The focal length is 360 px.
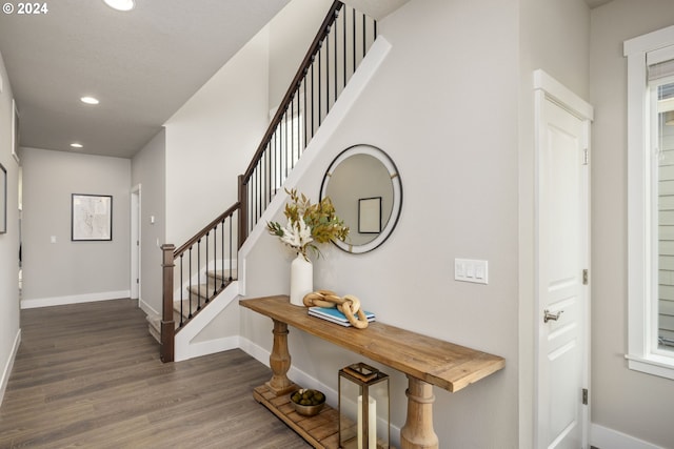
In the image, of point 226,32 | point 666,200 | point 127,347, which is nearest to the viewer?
point 666,200

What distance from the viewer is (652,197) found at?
6.82 ft

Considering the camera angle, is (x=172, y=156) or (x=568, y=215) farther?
(x=172, y=156)

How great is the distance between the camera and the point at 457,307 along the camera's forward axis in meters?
1.86

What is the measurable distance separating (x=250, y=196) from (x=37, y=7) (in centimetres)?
261

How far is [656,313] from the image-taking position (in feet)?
6.82

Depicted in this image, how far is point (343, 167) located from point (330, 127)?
350 millimetres

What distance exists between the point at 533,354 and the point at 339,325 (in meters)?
1.02

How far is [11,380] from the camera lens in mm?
3213

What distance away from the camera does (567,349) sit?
80.4 inches

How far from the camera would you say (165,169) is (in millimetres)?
4684

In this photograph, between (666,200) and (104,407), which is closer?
(666,200)

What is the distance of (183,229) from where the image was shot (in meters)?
4.83

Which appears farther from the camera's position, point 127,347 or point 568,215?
point 127,347

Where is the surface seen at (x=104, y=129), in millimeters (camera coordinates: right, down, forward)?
(-3082, -1258, 4844)

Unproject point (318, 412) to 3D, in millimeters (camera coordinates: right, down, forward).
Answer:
(-126, 1290, 2496)

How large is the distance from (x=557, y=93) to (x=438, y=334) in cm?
141

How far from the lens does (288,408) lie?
8.46ft

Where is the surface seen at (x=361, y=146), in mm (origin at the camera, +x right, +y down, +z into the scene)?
(165, -518, 2426)

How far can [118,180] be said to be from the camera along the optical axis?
21.8 feet

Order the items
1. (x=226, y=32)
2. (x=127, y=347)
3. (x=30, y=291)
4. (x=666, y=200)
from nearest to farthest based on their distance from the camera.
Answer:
(x=666, y=200) → (x=226, y=32) → (x=127, y=347) → (x=30, y=291)

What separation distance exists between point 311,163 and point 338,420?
182 cm

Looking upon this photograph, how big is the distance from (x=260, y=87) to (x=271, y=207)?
9.59 feet
